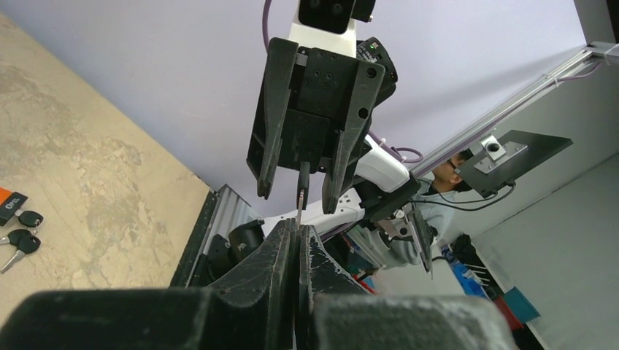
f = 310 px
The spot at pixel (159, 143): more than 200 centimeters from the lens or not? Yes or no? no
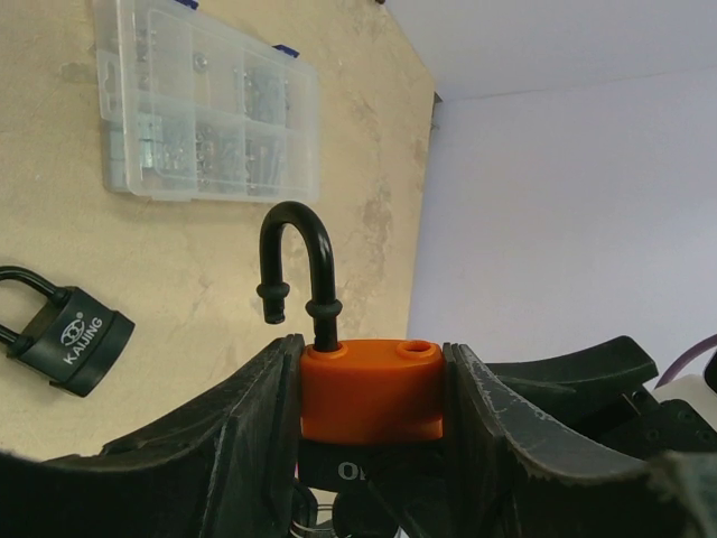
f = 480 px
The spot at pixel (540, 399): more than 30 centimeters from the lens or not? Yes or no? no
